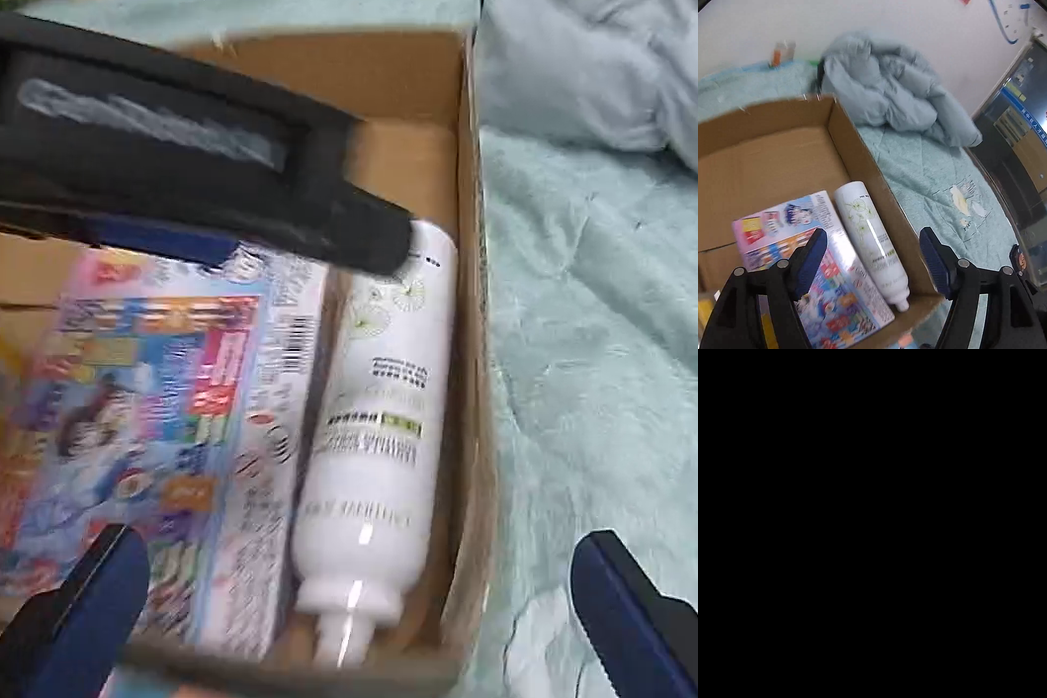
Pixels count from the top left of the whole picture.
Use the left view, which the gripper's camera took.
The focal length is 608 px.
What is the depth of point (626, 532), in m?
0.202
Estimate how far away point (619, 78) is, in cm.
34.1
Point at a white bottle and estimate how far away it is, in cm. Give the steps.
Location: (382, 410)
Edges: (315, 435), (440, 452)
Span in pixels = √((440 − 315)² + (452 − 435)²) = 126 px
Actual span ≈ 4.3 cm
Depth = focal length × actual span ÷ span in pixels = 608 × 4.3 ÷ 126 = 20.7 cm
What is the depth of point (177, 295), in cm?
25.7
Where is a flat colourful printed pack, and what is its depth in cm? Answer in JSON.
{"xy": [154, 410], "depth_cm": 22.1}
